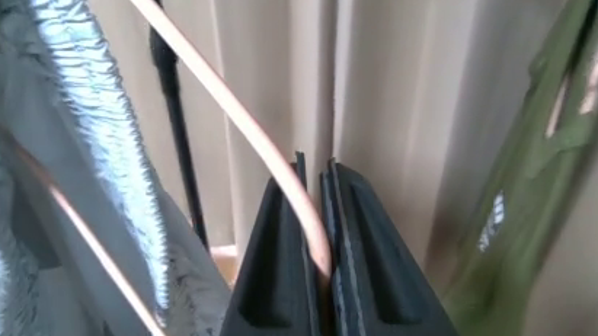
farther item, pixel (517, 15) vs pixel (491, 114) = pixel (491, 114)
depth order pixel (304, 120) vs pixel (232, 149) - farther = pixel (232, 149)
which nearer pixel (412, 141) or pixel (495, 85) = pixel (495, 85)
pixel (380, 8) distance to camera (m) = 0.622
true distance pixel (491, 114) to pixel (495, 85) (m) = 0.048
